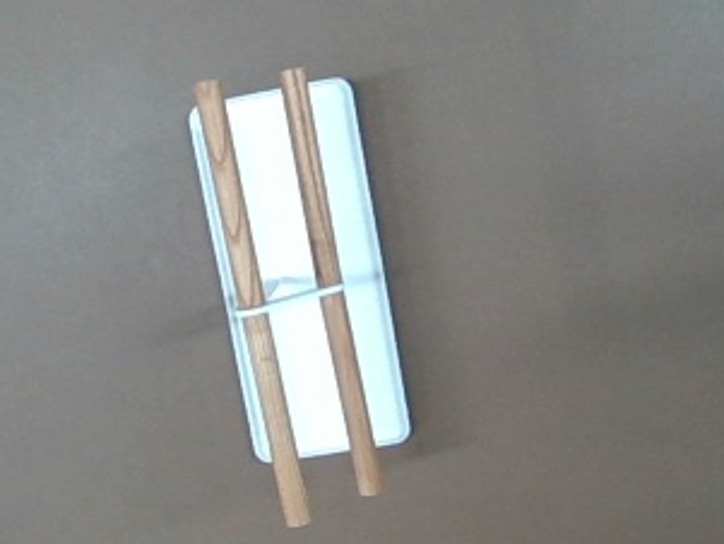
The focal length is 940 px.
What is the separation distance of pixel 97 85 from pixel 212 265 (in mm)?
138

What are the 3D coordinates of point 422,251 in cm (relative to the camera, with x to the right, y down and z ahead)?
(3.8, -1.3, 60.9)

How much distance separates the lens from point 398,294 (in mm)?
612

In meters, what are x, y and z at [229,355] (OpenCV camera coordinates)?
(-0.089, 0.056, 0.619)

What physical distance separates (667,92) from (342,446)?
0.306 meters

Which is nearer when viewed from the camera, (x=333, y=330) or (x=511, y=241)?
(x=333, y=330)

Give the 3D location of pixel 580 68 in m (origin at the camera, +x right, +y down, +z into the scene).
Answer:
(0.136, -0.127, 0.594)

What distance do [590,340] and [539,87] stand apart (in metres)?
0.165

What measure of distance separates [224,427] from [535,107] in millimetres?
291

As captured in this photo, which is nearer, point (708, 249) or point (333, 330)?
point (333, 330)

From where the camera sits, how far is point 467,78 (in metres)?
0.596

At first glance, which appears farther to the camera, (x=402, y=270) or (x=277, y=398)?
(x=402, y=270)

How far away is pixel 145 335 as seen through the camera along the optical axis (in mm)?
619

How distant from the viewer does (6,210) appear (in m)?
0.612

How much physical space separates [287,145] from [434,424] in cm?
20.7

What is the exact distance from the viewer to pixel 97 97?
1.975 ft

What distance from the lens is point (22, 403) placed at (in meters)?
0.626

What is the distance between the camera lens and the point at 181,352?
0.620 metres

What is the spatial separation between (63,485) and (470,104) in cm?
37.5

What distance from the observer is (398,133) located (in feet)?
1.971

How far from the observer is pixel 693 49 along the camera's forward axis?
59.1cm
